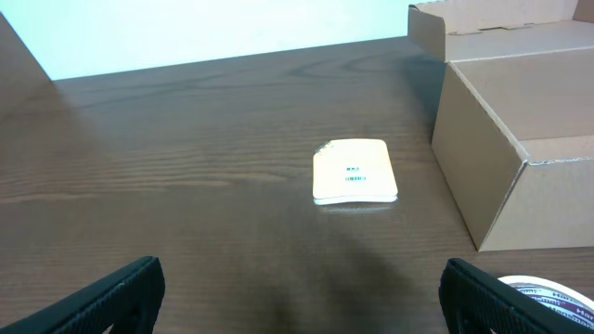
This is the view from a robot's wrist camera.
How do I reposition the tool tip sideways and up or down so it's aimed at the white tape roll at (548, 292)? In m, please. -> Right: 0.160 m and down: 0.085 m.
If the end effector travels 0.11 m straight along where it's pointed, does it stop short of the white tape roll at (548, 292)? -> No.
